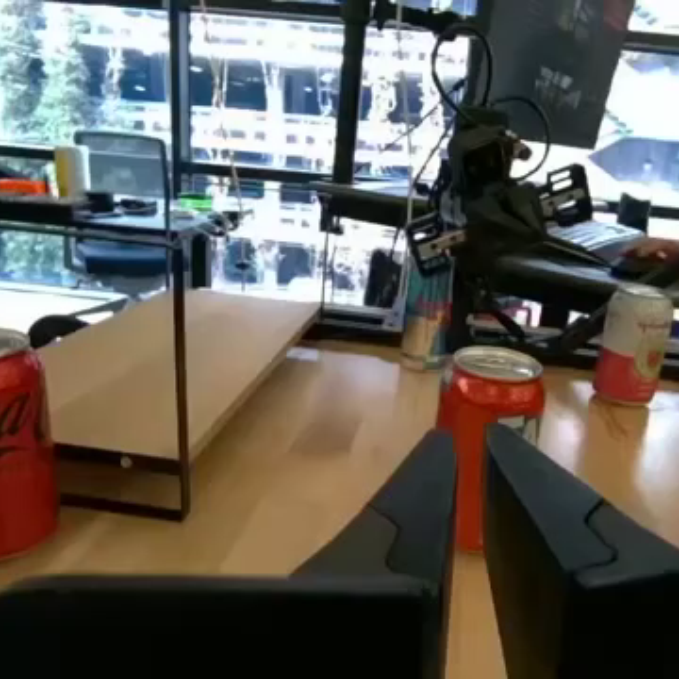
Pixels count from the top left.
A gripper closing on the cola can at [632, 336] needs an opening of about 6.3 centimetres.
The range from the camera to the cola can at [632, 336] is 62.1 centimetres.
A ruler laid along the cola can at [632, 336] would read about 12.2 centimetres.
